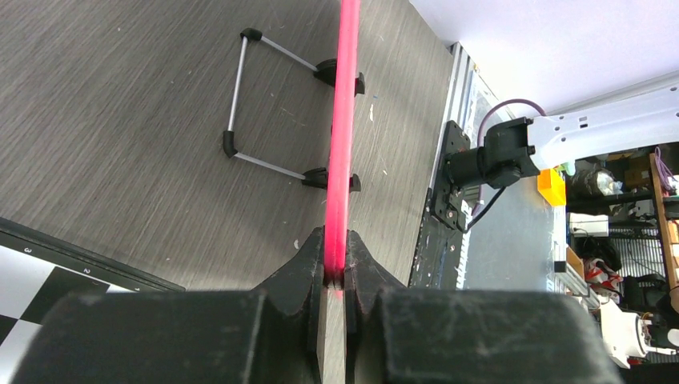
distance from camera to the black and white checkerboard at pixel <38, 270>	22.3 centimeters
